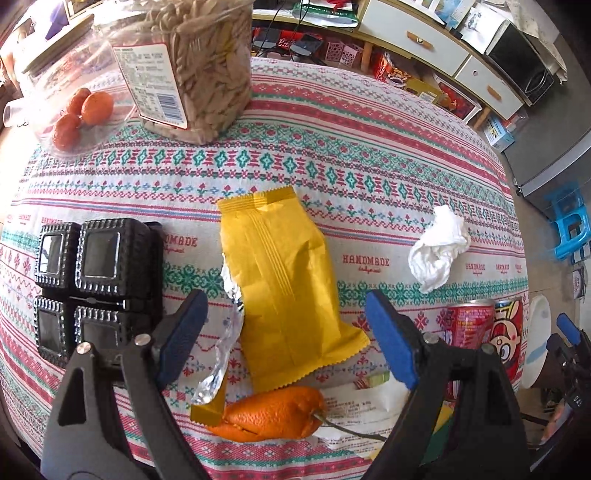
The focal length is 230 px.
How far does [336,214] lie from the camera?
0.167 metres

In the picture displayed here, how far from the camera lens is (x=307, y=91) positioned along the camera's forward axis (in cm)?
20.2

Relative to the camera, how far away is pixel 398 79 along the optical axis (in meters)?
0.671

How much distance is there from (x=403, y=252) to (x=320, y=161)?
0.332 ft

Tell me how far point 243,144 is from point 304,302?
125mm

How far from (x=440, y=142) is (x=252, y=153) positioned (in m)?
0.235

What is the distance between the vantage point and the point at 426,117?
9.24 inches

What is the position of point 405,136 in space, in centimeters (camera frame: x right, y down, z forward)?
(13.2, -10.6, 21.0)

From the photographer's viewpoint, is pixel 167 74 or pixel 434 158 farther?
pixel 434 158

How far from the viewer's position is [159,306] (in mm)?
124

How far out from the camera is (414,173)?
0.642 ft

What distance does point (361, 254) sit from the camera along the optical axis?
0.160 meters

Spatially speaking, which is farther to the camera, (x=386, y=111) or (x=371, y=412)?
(x=386, y=111)

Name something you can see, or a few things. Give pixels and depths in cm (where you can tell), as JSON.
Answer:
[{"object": "green sponge", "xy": [439, 432]}, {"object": "printed paper", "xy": [361, 414], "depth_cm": 10.7}, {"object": "seed jar", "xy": [188, 62], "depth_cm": 9.9}, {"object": "orange peel", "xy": [273, 414], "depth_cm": 9.1}, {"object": "crumpled tissue", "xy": [437, 254], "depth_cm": 14.2}, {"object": "clear tub", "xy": [47, 106]}]

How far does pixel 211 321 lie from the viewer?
12.7cm

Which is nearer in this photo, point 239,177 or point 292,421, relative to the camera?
point 292,421

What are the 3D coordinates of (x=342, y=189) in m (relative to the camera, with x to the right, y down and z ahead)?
(0.045, -0.034, 0.176)

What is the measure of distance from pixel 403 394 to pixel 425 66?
1272mm
